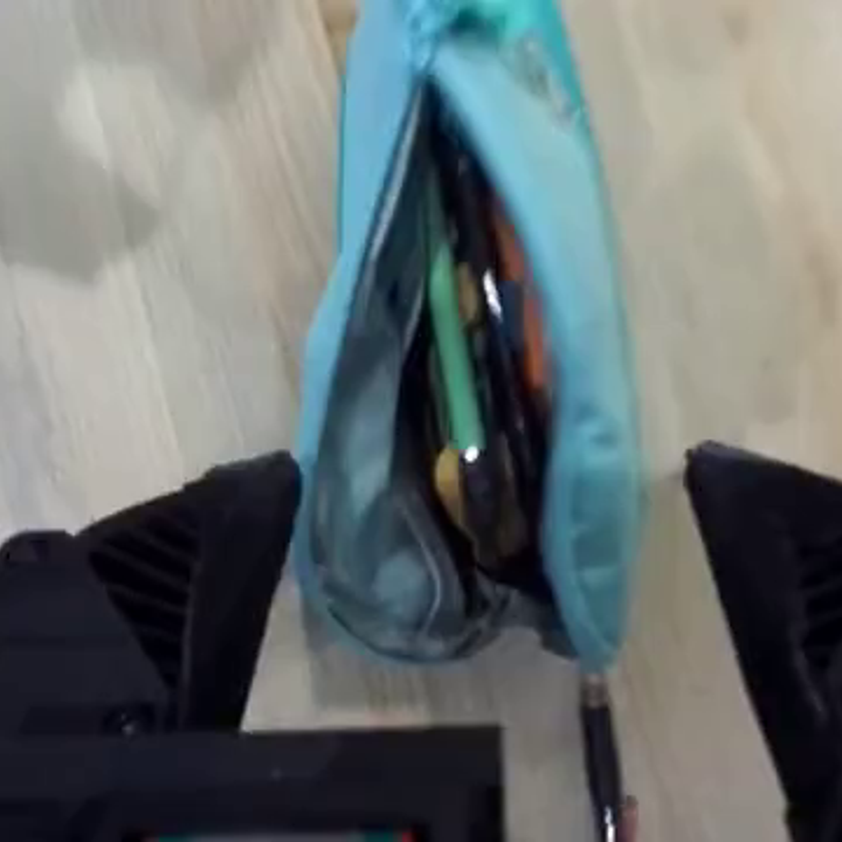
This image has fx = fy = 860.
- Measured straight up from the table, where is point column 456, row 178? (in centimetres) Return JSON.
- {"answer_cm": 5.2}
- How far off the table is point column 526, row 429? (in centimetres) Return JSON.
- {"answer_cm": 3.7}
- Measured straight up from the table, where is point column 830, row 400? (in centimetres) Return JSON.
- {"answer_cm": 0.0}
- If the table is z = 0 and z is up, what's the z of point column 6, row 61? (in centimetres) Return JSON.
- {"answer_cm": 0.0}
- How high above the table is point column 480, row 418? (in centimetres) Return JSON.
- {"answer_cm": 3.6}
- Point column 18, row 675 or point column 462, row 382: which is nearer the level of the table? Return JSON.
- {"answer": "point column 462, row 382"}
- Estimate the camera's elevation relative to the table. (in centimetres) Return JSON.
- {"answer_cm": 31.0}
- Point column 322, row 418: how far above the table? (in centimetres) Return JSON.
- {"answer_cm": 9.3}
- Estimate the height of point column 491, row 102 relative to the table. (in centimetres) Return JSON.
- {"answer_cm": 9.7}
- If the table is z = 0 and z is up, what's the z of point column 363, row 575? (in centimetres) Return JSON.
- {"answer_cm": 7.4}
